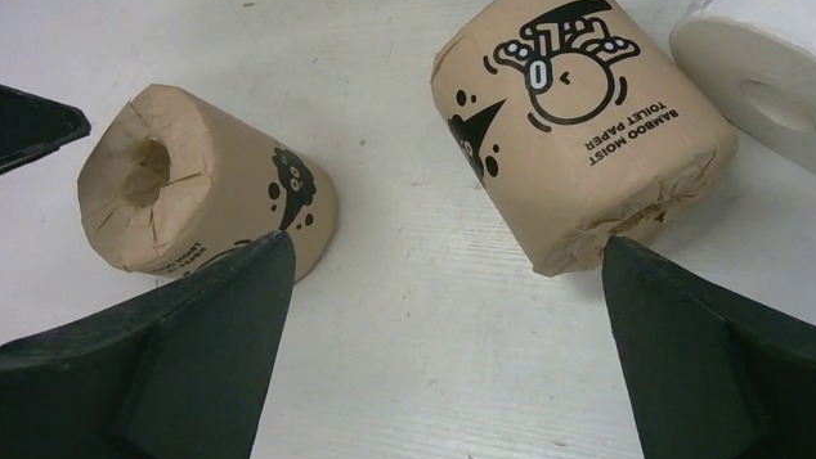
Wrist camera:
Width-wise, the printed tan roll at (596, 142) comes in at 14 cm.
